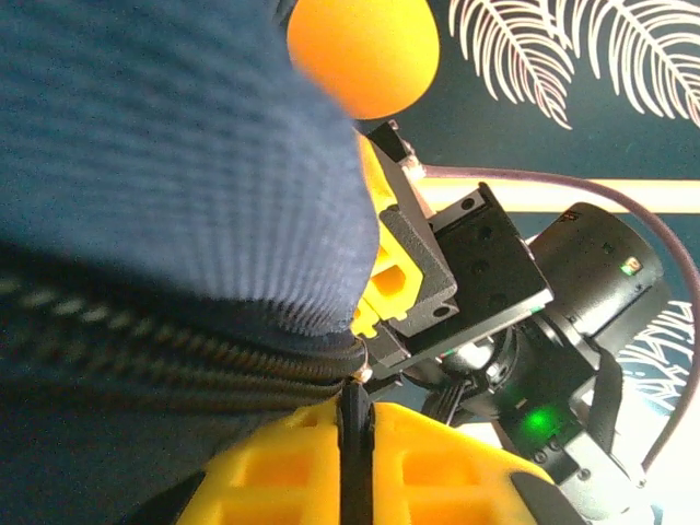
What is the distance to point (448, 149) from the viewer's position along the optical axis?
543 mm

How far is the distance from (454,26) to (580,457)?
1.590ft

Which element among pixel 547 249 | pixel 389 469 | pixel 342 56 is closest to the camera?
pixel 389 469

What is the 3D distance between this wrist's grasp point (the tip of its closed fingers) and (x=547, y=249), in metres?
0.17

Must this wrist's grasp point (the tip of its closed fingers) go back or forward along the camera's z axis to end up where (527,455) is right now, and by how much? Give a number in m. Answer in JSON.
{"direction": "forward", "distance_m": 0.123}

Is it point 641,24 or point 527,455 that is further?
point 641,24

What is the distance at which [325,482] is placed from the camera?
0.199 ft

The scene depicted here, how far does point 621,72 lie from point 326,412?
627mm

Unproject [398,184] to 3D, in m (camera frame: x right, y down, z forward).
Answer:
(0.016, -0.025, 0.134)

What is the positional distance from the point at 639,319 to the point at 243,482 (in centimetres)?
23.3

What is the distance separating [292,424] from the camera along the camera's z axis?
0.256 ft

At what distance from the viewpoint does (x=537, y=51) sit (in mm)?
523

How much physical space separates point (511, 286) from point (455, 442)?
0.284ft

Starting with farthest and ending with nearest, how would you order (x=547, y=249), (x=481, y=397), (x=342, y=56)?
(x=342, y=56) > (x=547, y=249) > (x=481, y=397)

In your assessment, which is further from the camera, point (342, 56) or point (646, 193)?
point (646, 193)

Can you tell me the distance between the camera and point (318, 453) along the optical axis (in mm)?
69

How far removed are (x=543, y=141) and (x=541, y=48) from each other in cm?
11.0

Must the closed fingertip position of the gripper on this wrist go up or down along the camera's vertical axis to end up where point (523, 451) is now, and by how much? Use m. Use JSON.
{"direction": "down", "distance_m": 0.061}

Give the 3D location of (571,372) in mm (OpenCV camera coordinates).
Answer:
(119, 57, 228)

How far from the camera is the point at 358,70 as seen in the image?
514 mm

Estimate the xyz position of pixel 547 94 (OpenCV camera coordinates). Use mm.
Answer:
(248, -212, 534)

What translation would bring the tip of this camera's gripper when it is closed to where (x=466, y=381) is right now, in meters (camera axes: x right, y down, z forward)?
(0.052, 0.019, 0.102)

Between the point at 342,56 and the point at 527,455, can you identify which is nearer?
the point at 527,455

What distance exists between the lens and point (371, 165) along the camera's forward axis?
0.416ft

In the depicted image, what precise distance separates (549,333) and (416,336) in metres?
0.10

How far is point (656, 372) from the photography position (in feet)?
2.06

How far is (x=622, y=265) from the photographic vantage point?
210 millimetres
